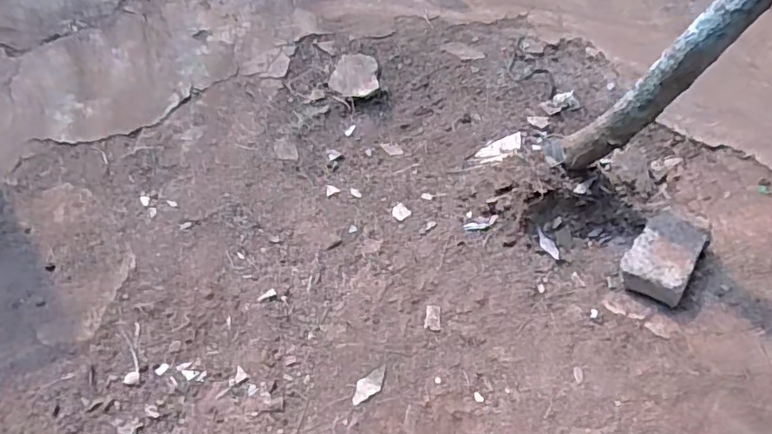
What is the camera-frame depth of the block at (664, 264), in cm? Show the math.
Opposite edges: (683, 212), (643, 295)
Physical size across the view ~ 18.5 cm
Size in the image = sqrt((683 - 643)**2 + (295 - 212)**2) = 92 px
Focal length ~ 560 px
Depth = focal length * physical size / size in the image = 560 * 18.5 / 92 = 112.6 cm
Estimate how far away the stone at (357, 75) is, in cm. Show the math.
Opposite edges: (327, 81), (379, 81)
Physical size across the view ~ 13.7 cm
Size in the image = 379 - 327 = 52 px
Depth = focal length * physical size / size in the image = 560 * 13.7 / 52 = 147.5 cm
